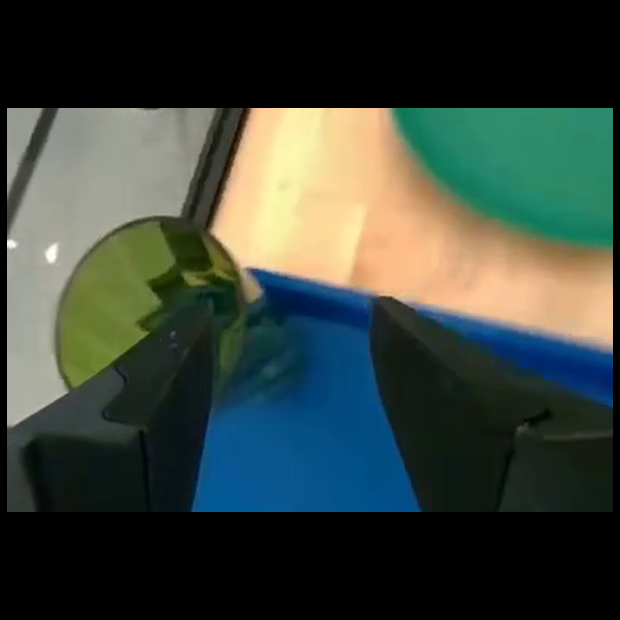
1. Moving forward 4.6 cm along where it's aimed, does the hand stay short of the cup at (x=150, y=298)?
yes
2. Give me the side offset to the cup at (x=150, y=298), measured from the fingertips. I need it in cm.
left 5.1
